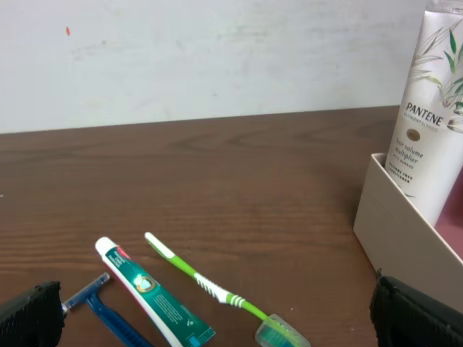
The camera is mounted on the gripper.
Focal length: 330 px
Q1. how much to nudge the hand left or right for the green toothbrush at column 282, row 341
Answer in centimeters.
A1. right by 5.4

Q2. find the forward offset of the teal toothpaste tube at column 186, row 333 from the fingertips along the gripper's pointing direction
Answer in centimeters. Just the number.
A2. 10.2

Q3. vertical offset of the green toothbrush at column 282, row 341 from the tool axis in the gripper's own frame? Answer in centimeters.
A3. down by 13.7

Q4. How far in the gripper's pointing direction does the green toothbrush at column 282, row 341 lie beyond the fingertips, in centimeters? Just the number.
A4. 9.0

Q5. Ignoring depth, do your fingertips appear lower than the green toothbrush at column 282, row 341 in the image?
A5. no

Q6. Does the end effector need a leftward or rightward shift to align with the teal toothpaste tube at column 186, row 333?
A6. left

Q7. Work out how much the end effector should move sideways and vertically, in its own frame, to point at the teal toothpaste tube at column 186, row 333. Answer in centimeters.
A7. left by 1.7, then down by 14.4

